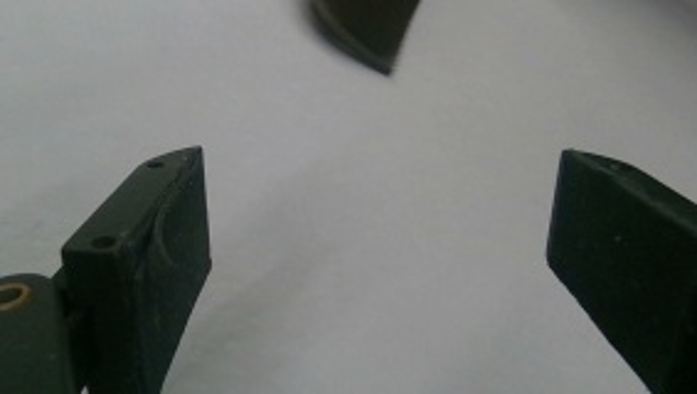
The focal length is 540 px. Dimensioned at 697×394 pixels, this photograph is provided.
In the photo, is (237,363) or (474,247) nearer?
(237,363)

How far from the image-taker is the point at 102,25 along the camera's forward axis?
17.8 cm

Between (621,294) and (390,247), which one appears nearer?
(621,294)

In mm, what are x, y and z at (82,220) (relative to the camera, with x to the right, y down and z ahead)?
(-73, 6, 143)

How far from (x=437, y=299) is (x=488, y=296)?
0.80 inches

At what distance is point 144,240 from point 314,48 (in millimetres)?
155

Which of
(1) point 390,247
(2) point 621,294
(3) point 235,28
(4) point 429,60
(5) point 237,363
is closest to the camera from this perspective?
(2) point 621,294

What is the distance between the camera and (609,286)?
0.302ft

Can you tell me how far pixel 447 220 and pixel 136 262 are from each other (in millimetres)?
138

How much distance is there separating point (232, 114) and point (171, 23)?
0.146 feet

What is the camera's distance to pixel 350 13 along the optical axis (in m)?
0.224

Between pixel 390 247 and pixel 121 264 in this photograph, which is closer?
pixel 121 264

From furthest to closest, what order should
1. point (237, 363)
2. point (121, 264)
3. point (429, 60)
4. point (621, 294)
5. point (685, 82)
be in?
point (685, 82), point (429, 60), point (237, 363), point (621, 294), point (121, 264)

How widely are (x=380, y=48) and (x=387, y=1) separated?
0.030m

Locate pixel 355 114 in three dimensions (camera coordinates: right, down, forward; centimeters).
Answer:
(0.3, -3.1, 20.1)

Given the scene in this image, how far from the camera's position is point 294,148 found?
18.2 centimetres

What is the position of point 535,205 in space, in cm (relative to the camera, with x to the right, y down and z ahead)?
(7.3, 0.3, 21.2)

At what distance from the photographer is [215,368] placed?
0.451ft

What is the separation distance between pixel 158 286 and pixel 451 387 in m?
0.111

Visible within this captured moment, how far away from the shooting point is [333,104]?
7.84 inches

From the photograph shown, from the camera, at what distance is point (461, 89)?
23.1cm

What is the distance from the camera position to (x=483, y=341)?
0.172 metres

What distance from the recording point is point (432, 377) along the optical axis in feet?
0.522
